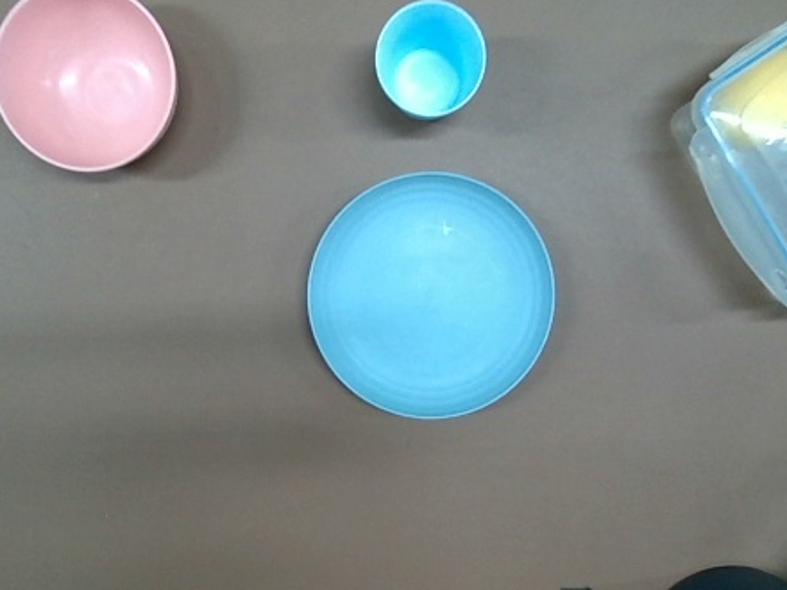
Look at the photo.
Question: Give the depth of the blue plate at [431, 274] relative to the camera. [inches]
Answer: 22.8 inches

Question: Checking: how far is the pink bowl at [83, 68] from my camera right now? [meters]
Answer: 0.542 meters

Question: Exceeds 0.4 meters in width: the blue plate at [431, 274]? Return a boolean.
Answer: False

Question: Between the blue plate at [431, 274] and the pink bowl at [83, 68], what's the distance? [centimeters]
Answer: 32.1 centimeters

